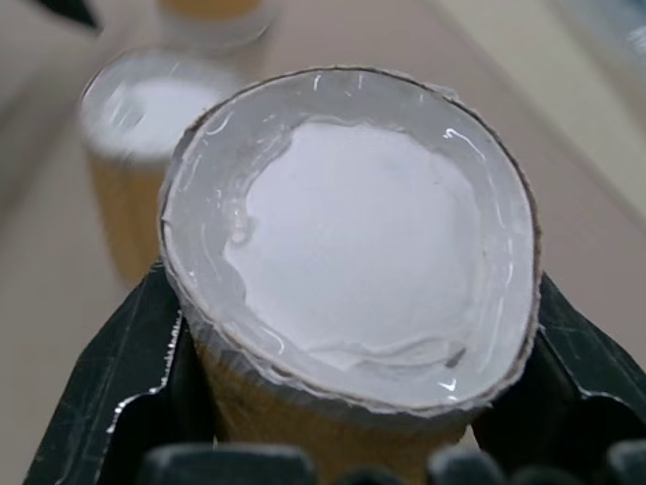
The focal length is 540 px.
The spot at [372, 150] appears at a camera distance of 8.0 centimetres.
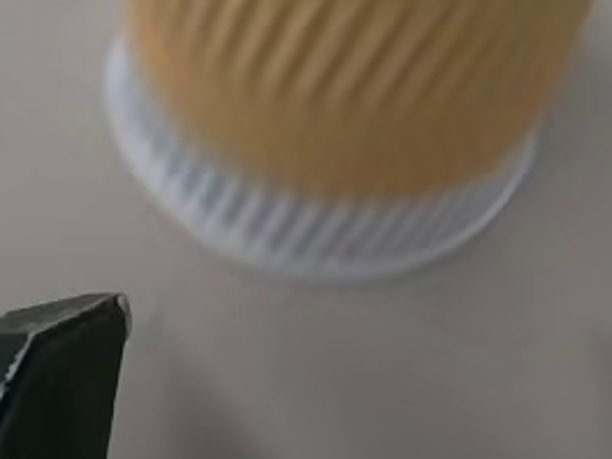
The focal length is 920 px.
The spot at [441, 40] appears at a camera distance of 10.4 centimetres.
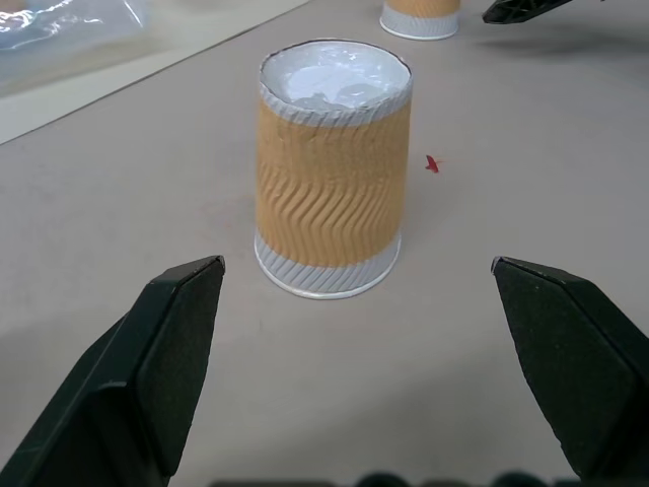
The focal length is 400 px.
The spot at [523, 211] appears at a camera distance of 21.7 centimetres.
